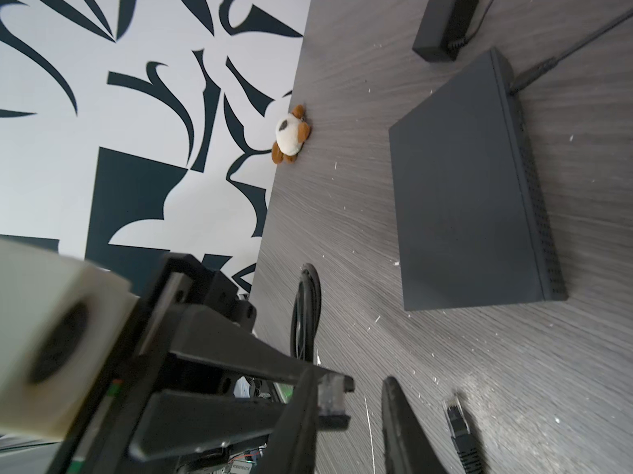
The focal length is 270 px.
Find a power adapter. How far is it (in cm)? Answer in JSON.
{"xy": [450, 6], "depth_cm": 21.7}
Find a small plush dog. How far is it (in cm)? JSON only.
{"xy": [291, 131], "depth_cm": 46.3}
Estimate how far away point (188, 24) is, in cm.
50.2
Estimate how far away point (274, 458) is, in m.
0.062
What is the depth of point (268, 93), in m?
0.606
